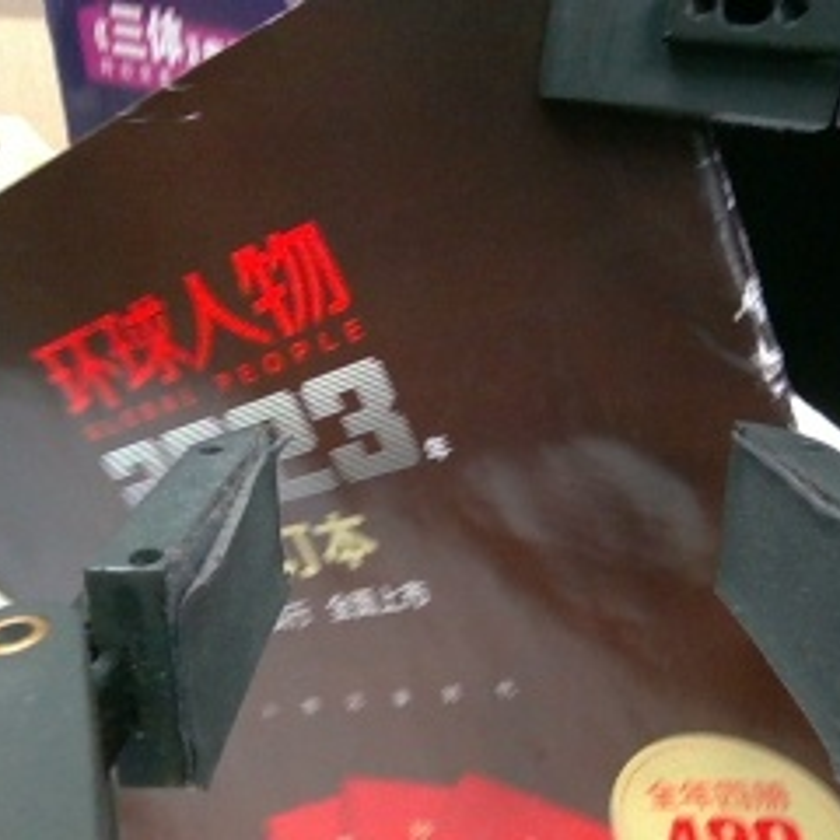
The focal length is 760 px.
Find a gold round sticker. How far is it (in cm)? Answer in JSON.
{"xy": [733, 792], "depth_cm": 14.3}
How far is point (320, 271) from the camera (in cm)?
14.1
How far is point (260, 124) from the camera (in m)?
0.134
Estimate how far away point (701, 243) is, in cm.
12.2
